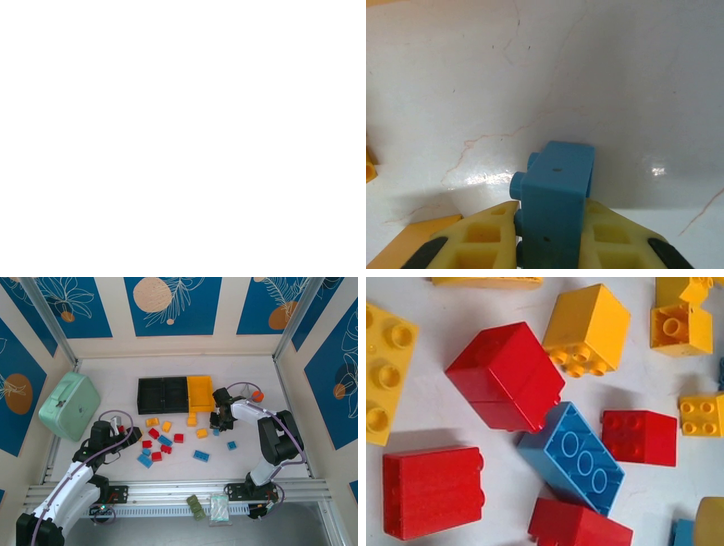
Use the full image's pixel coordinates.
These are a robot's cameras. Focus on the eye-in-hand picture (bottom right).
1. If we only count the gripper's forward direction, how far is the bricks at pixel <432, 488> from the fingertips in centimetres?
6.2
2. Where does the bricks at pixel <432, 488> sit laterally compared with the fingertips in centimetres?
3.6 to the left
